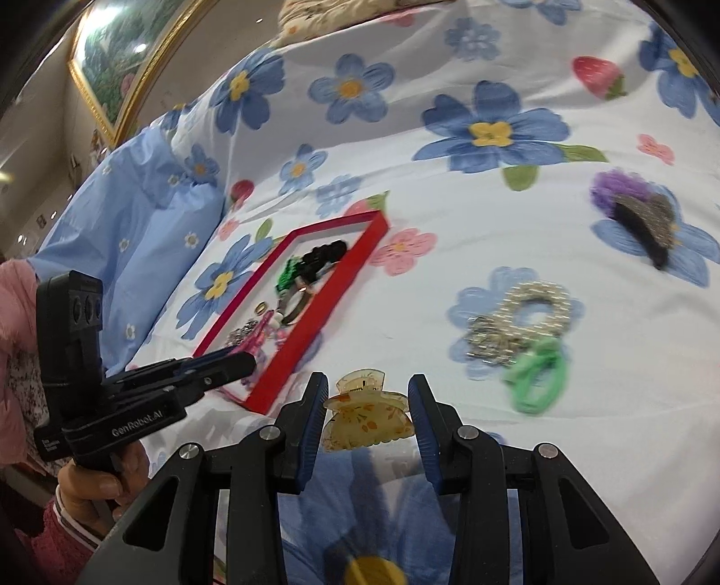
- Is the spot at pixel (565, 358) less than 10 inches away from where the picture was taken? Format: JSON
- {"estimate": true}
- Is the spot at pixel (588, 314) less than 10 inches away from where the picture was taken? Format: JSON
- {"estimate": true}
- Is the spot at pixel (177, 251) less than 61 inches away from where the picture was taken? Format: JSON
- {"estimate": true}
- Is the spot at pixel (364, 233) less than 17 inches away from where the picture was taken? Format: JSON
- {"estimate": true}
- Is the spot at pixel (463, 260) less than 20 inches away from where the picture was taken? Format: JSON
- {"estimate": true}
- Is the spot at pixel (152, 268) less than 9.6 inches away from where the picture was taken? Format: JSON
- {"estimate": false}
